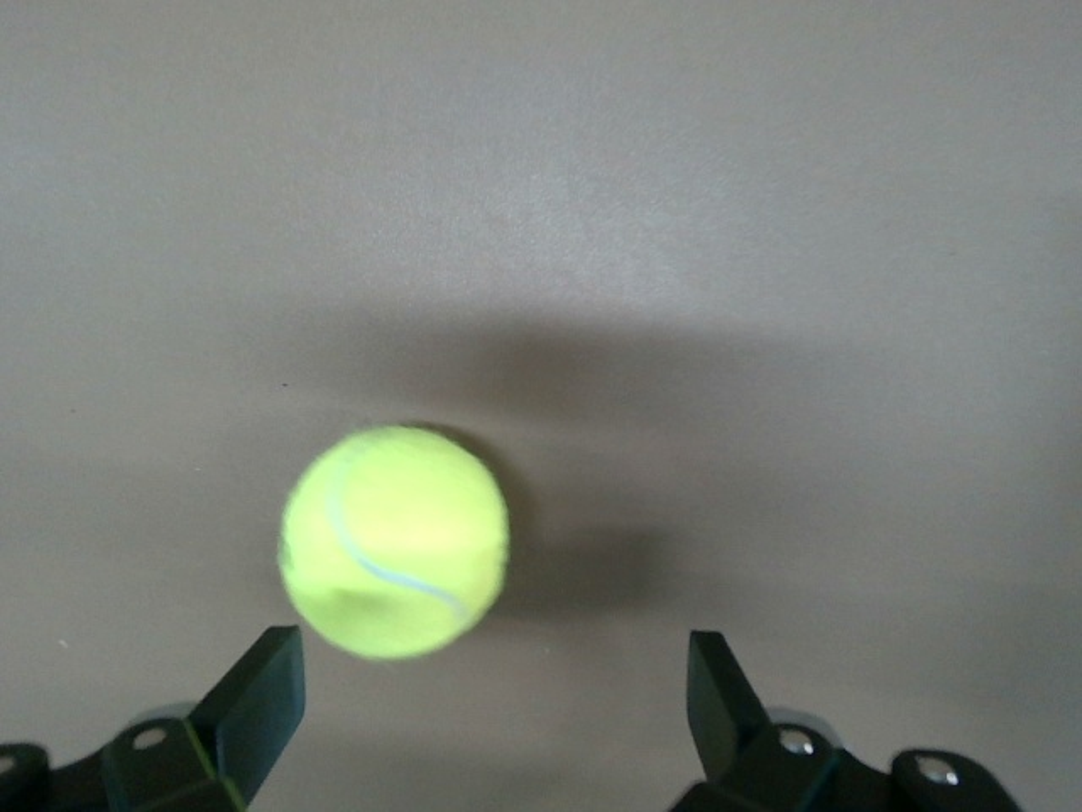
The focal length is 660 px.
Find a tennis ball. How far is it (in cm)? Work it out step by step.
Position in the image: (393, 554)
Opposite edges: (281, 543), (506, 543)
Apparent size = 506 - 281 = 225 px
Real size ≈ 6.6 cm
Depth = focal length × real size / apparent size = 660 × 6.6 / 225 = 19.4 cm
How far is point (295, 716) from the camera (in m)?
0.14
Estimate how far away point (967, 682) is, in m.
0.24
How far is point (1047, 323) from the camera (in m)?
0.21
